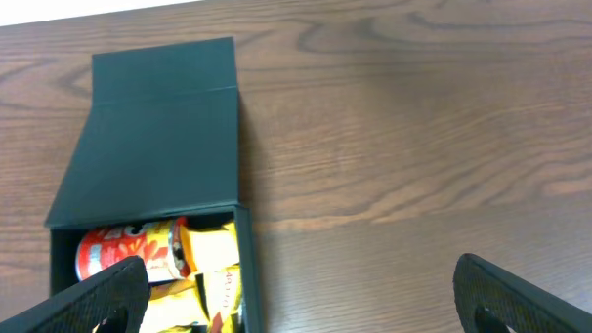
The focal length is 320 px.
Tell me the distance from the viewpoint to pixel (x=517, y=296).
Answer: In camera coordinates, pixel (x=517, y=296) has a depth of 2.7 in.
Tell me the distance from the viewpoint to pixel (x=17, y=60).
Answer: In camera coordinates, pixel (x=17, y=60) has a depth of 17.5 in.
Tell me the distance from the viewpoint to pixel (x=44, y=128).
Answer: In camera coordinates, pixel (x=44, y=128) has a depth of 16.8 in.
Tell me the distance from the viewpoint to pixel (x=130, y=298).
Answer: In camera coordinates, pixel (x=130, y=298) has a depth of 3.5 in.
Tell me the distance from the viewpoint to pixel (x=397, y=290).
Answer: In camera coordinates, pixel (x=397, y=290) has a depth of 15.3 in.
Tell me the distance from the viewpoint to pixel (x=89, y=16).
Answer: In camera coordinates, pixel (x=89, y=16) has a depth of 18.0 in.
